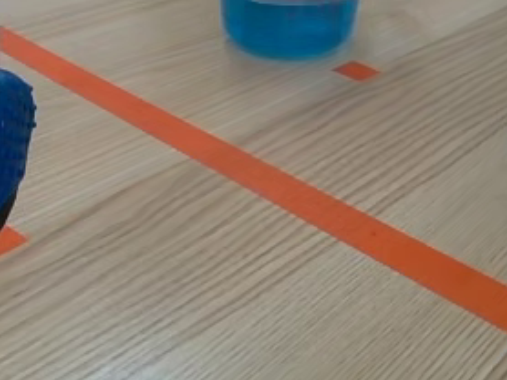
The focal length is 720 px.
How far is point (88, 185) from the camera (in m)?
0.286
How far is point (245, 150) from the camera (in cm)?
31.0
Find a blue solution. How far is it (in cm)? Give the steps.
Pixel: (312, 28)
Endpoints: (223, 11), (354, 18)
Apparent size = √((354 − 223)² + (18 − 11)²) = 131 px
Physical size ≈ 7.2 cm
Distance = focal length × physical size / apparent size = 720 × 7.2 / 131 = 39.6 cm
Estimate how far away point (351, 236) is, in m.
0.256
